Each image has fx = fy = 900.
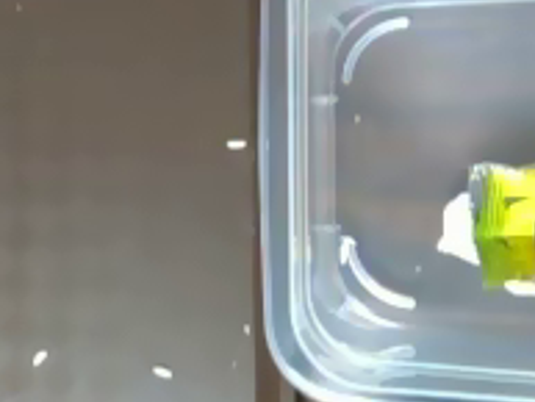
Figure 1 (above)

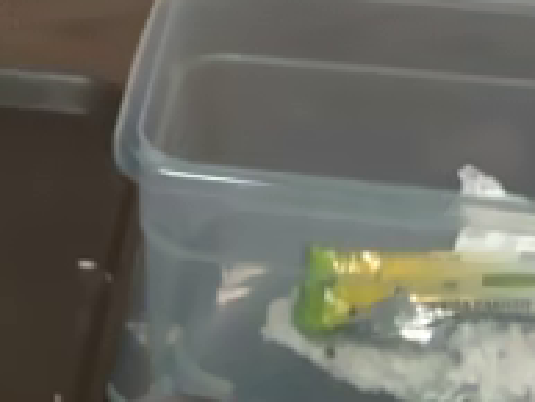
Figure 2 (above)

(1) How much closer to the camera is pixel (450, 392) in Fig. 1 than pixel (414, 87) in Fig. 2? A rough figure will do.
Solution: 5 centimetres
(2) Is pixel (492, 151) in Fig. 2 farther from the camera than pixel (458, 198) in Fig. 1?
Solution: Yes
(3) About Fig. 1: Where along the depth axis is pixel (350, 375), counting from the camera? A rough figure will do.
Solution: Approx. 33 centimetres
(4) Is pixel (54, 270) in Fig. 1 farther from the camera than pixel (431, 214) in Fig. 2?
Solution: Yes
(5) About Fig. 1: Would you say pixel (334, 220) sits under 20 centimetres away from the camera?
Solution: No
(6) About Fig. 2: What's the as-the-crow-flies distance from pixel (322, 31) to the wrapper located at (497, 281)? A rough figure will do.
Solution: Approx. 11 centimetres
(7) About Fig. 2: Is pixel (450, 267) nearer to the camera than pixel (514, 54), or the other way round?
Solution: Pixel (450, 267)
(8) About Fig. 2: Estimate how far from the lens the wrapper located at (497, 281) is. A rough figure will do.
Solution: Approx. 31 centimetres
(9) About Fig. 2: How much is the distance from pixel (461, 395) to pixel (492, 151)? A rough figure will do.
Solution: Approx. 13 centimetres
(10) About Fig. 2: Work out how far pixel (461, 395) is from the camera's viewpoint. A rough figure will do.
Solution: Approx. 30 centimetres
